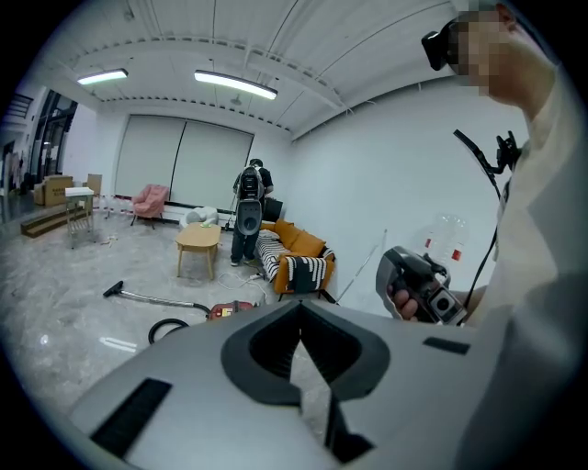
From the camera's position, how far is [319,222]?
2096 millimetres

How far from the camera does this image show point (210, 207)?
3.21 m

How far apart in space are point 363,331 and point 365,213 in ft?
5.03

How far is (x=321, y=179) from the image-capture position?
7.123ft

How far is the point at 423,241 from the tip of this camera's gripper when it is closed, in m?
1.24

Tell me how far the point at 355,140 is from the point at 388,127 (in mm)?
496

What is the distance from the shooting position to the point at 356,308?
1.31 meters

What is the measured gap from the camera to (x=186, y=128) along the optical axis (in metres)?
2.34

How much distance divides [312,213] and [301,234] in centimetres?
48.5

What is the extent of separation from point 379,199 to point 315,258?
36.60 inches

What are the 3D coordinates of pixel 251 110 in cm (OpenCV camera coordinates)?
(-101.4, -276.8, 242.2)

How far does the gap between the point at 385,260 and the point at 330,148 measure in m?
2.41

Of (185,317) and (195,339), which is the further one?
(185,317)

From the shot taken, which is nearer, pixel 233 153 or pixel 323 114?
pixel 323 114

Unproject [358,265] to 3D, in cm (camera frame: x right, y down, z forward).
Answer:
(66.4, 34.4, 138.9)

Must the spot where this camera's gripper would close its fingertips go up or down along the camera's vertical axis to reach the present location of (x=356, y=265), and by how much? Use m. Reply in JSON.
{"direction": "down", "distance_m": 0.295}

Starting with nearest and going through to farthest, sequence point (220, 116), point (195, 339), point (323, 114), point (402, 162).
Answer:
point (195, 339) < point (402, 162) < point (323, 114) < point (220, 116)

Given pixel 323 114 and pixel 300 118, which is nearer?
pixel 323 114

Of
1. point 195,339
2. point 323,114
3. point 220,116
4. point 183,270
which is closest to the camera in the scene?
point 195,339

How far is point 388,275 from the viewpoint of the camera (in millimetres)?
152

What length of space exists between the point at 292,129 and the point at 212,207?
2846 millimetres

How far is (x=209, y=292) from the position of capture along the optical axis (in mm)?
1294

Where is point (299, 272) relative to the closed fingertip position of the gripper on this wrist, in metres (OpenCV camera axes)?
(0.018, 0.336, 1.257)

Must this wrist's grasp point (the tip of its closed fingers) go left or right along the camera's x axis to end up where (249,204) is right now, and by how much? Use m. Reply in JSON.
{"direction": "left", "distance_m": 0.618}

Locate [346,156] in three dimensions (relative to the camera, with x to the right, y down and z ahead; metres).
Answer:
(0.688, -1.060, 1.698)

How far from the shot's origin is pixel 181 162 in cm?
257.9

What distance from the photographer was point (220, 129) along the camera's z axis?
2.70 m
